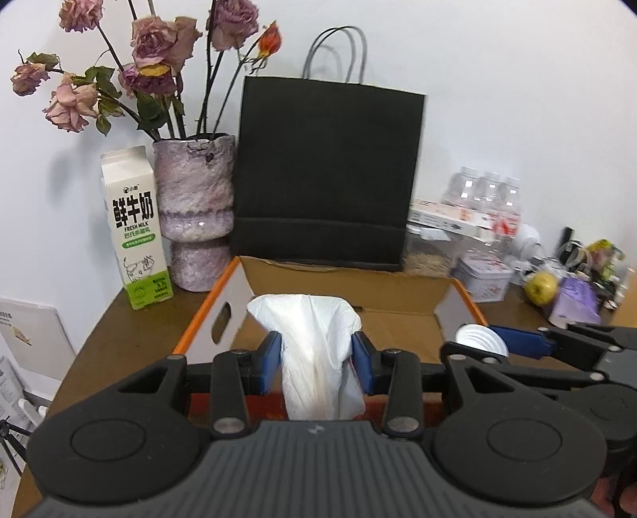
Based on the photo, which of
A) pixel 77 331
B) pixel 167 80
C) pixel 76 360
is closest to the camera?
pixel 167 80

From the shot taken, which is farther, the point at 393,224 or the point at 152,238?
the point at 393,224

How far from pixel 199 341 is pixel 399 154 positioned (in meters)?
0.345

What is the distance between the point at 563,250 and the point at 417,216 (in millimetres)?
536

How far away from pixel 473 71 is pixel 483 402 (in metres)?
0.608

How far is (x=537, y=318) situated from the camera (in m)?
0.451

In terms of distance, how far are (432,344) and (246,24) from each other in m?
0.467

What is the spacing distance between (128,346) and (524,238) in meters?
0.755

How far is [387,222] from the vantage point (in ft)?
1.411

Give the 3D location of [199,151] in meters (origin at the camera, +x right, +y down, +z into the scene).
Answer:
(-0.155, -0.150, 0.350)

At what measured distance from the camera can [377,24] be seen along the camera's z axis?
0.383 m

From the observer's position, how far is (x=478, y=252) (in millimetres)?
545

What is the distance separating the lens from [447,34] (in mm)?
390

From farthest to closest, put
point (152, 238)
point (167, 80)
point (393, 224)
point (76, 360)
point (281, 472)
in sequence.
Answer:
point (393, 224) > point (152, 238) > point (76, 360) > point (167, 80) > point (281, 472)

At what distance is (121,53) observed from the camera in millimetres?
348

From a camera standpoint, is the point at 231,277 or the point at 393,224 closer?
the point at 231,277

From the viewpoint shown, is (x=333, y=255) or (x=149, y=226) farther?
(x=333, y=255)

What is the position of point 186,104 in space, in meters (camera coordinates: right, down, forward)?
(-0.225, -0.277, 0.423)

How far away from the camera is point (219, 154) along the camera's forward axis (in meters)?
0.374

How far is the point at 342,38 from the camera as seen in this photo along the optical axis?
1.295ft

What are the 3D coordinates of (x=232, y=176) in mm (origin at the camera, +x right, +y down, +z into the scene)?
(-122, -130, 407)

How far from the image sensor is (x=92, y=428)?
1.78 inches

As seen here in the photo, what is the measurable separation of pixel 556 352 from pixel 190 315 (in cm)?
43.1
